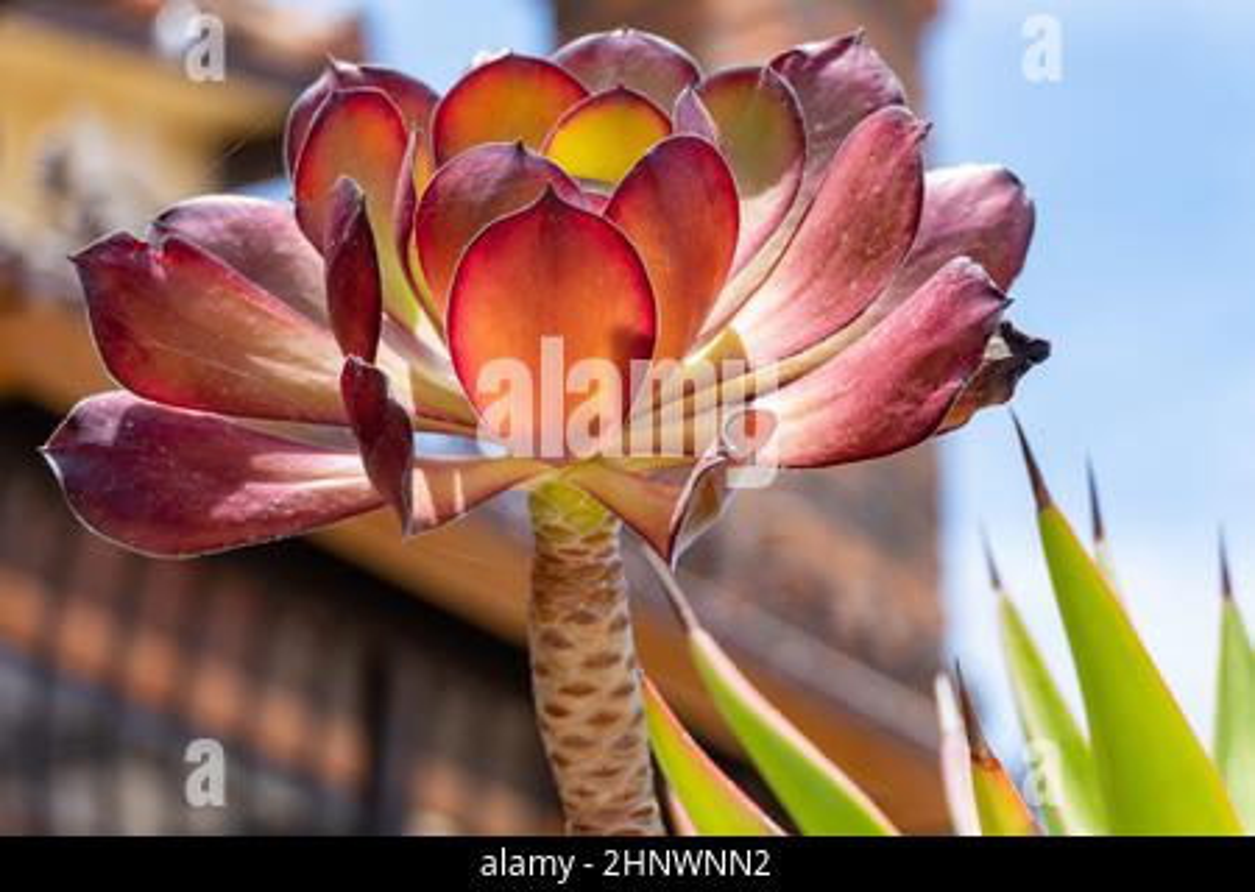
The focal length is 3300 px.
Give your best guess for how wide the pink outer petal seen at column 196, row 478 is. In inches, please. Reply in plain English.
Measured across, the pink outer petal seen at column 196, row 478 comes to 1.1 in.
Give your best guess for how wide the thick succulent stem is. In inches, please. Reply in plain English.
The thick succulent stem is roughly 0.8 in across.
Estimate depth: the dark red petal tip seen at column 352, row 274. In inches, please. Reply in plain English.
The estimated depth of the dark red petal tip seen at column 352, row 274 from the camera is 24.6 in.
